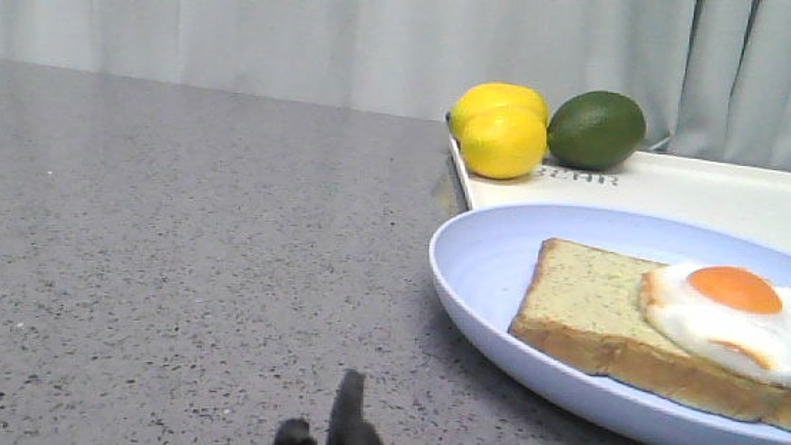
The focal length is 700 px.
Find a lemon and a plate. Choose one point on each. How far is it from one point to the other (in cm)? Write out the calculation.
Lemon: at (502, 142), depth: about 52.9 cm
Plate: at (484, 249), depth: about 37.9 cm
Gap in the image plane: about 10.4 cm
Depth gap = 52.9 - 37.9 = 15.0 cm
Total distance = sqrt(gap in the image plane^2 + depth gap^2) = sqrt(10.4^2 + 15.0^2) = 18.3 cm
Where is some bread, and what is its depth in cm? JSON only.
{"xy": [580, 315], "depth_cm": 29.6}
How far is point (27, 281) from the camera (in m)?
0.319
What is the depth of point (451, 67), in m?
0.734
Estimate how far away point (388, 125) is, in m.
0.705
